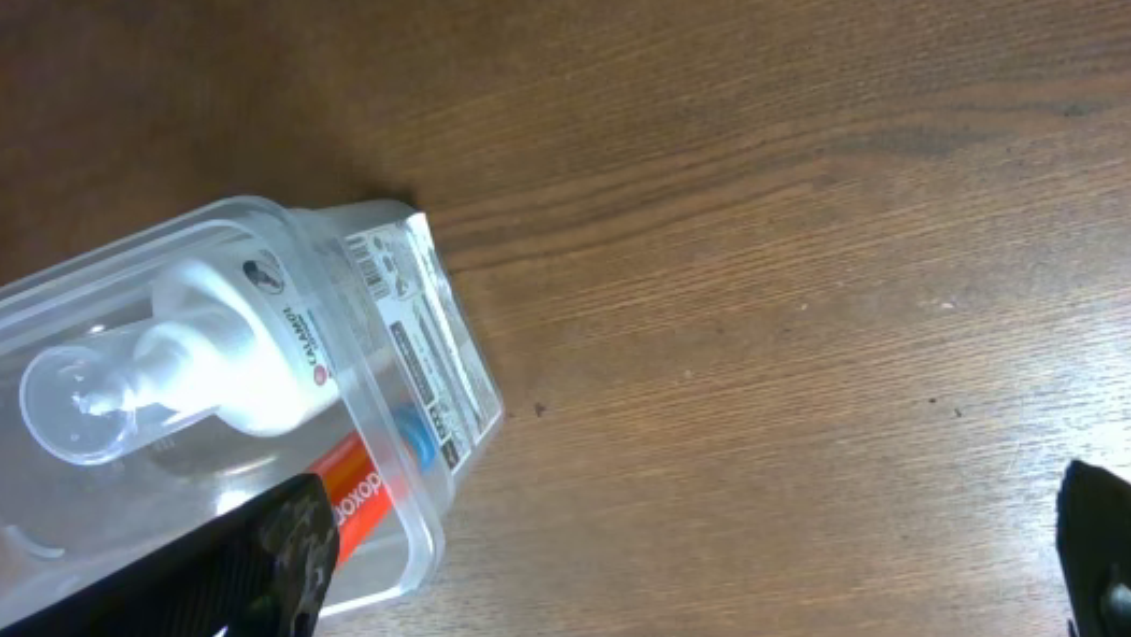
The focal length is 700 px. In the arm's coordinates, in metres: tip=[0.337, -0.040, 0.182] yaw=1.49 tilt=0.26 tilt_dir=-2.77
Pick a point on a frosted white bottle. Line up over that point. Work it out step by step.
Frosted white bottle: pixel (224, 358)
Where the gripper would land: (728, 255)
Offset right in the image ≈ -0.135 m
Offset up in the image ≈ -0.012 m
Image right, in the arm's axes = (cos(yaw), sin(yaw)) = (cos(1.49), sin(1.49)) = (0.081, 0.997)
Image up, in the arm's axes = (-sin(yaw), cos(yaw)) = (-0.997, 0.081)
Move = offset right × image right + offset up × image up = -0.135 × (0.081, 0.997) + (-0.012) × (-0.997, 0.081) = (0.001, -0.136) m
Goal = tip + move = (0.337, -0.040) + (0.001, -0.136) = (0.338, -0.176) m
Length of the move = √(0.001² + (-0.136)²) = 0.136 m
Lined up to begin with (within 0.02 m)? 0.136 ≥ 0.02, so no
